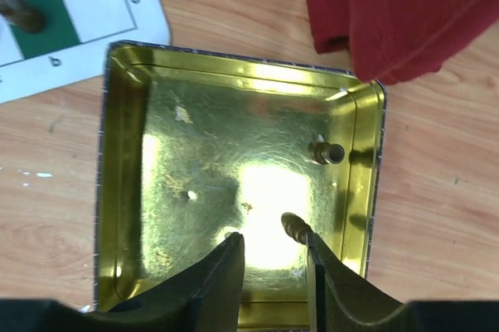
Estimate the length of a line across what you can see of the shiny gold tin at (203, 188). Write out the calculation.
Physical span ≈ 17.2 cm
Endpoints: (100, 176), (372, 209)
Apparent span = √((372 − 100)² + (209 − 176)²) = 274 px
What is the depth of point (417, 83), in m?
0.288
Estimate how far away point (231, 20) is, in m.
0.253
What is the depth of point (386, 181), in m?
0.293
